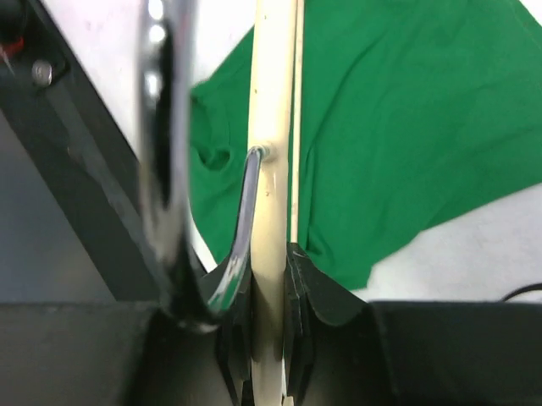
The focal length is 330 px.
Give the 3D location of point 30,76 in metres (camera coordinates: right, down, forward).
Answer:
(-0.319, -0.168, 0.441)

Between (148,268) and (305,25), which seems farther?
(148,268)

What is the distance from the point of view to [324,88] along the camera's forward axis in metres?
0.37

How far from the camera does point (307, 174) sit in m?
0.38

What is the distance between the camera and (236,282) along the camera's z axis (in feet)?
0.30

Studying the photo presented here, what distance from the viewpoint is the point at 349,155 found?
0.38m

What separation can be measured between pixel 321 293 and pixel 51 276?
19.84 inches

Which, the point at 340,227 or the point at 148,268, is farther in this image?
the point at 148,268

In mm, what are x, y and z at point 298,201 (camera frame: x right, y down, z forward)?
(34, 0, 383)

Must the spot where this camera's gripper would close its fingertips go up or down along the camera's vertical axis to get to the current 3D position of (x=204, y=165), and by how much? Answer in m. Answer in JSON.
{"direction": "up", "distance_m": 0.059}

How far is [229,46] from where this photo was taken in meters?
0.40

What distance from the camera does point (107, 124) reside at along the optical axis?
43.3 cm

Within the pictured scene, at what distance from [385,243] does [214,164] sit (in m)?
0.21

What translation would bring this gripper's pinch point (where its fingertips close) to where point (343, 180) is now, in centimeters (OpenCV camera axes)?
(8.8, -4.3, 23.2)

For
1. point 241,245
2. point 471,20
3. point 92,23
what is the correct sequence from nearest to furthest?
point 241,245, point 471,20, point 92,23

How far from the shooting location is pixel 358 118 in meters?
0.37

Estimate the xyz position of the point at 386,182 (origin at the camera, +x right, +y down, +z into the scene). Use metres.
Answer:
(0.130, -0.022, 0.370)

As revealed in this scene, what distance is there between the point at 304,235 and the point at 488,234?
7.98 inches

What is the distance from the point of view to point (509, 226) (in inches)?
14.19

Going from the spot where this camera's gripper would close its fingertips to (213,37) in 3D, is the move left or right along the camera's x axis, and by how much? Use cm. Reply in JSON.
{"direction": "left", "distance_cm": 6.4}

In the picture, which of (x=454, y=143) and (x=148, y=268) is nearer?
(x=454, y=143)

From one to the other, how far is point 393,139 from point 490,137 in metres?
0.10

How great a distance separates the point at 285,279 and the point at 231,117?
32.5 centimetres

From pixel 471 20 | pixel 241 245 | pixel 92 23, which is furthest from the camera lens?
pixel 92 23

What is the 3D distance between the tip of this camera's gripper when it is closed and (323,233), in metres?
0.25

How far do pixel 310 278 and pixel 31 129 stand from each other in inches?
19.94

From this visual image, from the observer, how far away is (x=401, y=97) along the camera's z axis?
1.189 feet
